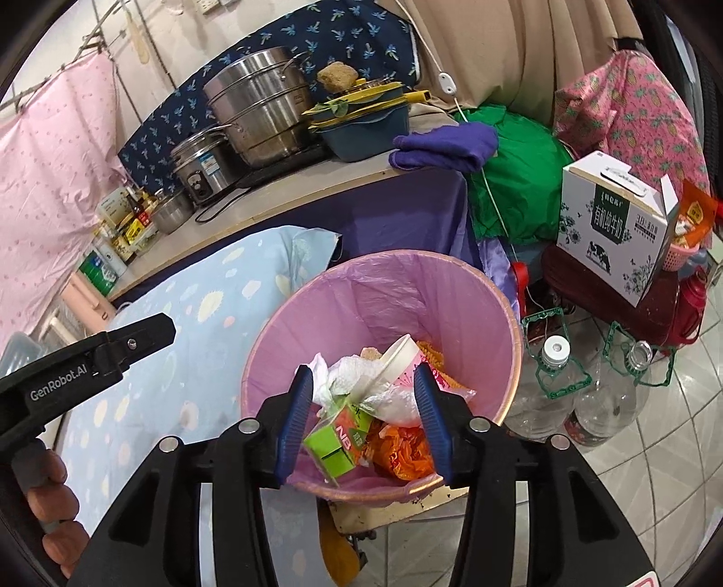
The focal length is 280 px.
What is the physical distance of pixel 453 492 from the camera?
319mm

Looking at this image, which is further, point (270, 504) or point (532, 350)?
point (532, 350)

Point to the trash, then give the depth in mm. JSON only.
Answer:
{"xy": [362, 407], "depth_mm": 255}

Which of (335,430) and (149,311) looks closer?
(335,430)

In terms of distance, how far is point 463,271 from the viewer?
0.250 metres

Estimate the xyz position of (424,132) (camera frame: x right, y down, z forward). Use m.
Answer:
(0.151, -0.422, 0.585)

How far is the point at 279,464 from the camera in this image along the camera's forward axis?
0.214 ft

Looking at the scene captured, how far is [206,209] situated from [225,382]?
73.0cm

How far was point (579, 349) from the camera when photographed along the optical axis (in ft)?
2.650

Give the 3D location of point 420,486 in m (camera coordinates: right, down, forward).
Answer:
(0.034, 0.108, 0.137)

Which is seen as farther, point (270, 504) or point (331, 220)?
point (331, 220)

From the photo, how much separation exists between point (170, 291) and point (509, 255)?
2.730ft

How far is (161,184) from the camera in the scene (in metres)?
1.054

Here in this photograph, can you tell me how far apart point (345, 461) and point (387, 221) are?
1.836 ft

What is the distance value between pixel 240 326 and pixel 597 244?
700 mm

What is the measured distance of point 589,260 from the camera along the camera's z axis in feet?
1.596

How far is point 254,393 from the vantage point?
240 mm

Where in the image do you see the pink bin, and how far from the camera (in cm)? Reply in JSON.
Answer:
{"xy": [509, 384], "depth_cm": 16.1}

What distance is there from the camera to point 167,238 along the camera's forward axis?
82.4 centimetres
